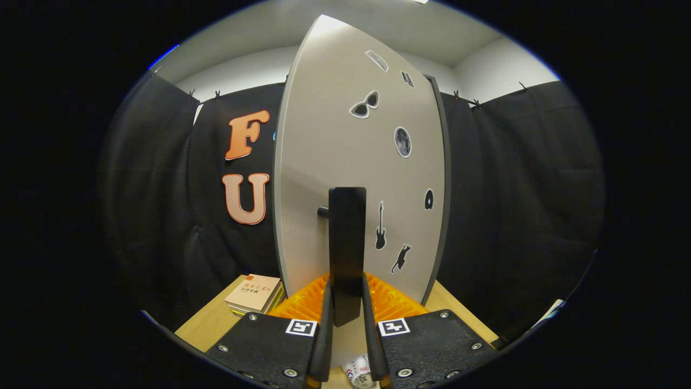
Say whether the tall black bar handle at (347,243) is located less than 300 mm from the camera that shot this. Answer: Yes
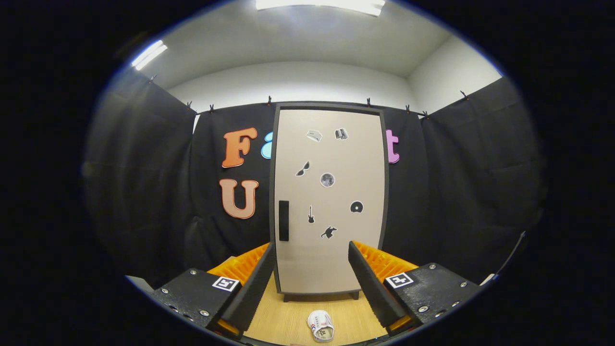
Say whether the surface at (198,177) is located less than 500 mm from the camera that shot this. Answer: No
